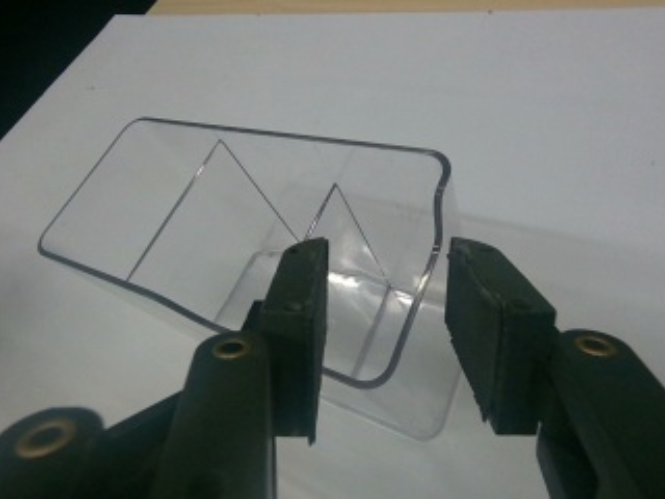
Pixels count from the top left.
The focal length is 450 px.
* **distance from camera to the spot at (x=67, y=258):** 14.4 cm
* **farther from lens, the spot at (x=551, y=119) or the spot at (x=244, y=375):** the spot at (x=551, y=119)
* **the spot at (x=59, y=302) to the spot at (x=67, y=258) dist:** 17.4 cm
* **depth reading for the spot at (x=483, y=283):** 8.2 cm
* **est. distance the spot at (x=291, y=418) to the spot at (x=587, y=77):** 24.4 cm
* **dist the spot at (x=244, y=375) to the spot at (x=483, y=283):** 4.5 cm
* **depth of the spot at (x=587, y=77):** 23.5 cm
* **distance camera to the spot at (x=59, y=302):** 29.0 cm
